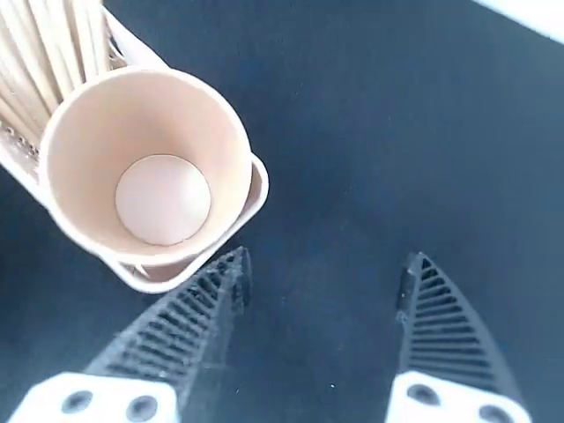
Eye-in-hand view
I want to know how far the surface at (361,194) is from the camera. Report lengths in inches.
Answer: 14.4 inches from the camera.
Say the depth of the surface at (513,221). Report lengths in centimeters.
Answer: Approximately 39.5 centimeters.
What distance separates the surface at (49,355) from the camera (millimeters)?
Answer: 287 millimeters, roughly.
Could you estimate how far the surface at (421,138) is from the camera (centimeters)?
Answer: Somewhere near 39.2 centimeters.
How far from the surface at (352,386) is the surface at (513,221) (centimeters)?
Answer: Around 22.6 centimeters.
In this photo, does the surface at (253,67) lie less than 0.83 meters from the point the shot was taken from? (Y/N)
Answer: Y
